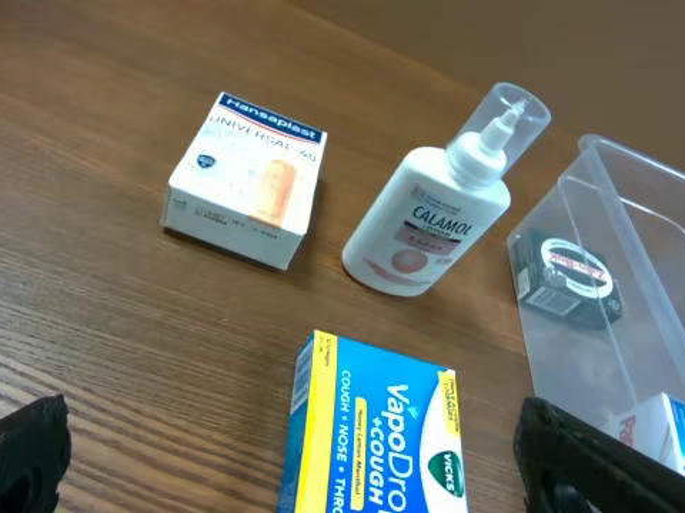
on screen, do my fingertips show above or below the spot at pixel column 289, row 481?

The fingertips appear above the spot at pixel column 289, row 481 in the shot.

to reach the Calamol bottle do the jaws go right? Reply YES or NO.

YES

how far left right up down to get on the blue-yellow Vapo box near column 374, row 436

Move 1.4 inches to the right and 3.5 inches down to align with the blue-yellow Vapo box near column 374, row 436.

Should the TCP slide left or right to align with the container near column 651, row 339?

right

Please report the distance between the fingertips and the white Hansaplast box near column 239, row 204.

Something like 6.9 inches.

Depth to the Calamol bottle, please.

Somewhere near 9.4 inches.

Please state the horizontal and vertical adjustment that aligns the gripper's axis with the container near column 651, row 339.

The sideways and vertical offset from the gripper's axis to the container near column 651, row 339 is 6.7 inches to the right and 2.3 inches down.

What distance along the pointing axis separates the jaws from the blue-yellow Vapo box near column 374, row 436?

That'd be 3.1 inches.

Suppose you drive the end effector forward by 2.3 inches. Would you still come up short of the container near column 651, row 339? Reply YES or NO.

YES

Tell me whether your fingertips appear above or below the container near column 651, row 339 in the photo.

In the photo, the fingertips are below the container near column 651, row 339.

